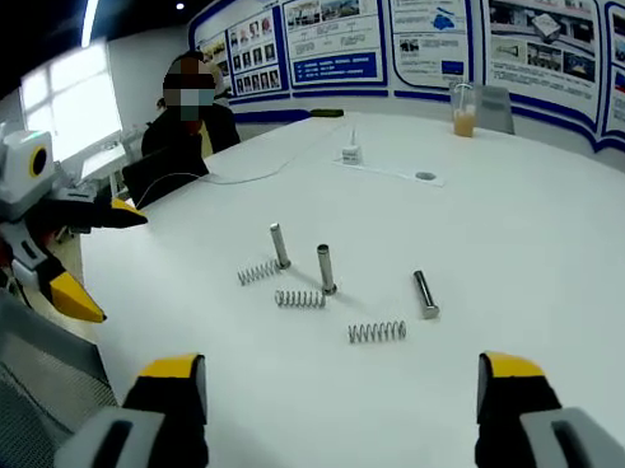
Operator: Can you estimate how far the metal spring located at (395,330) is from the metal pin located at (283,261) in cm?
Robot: roughly 15.6 centimetres
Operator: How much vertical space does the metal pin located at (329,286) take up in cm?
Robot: roughly 5.6 centimetres
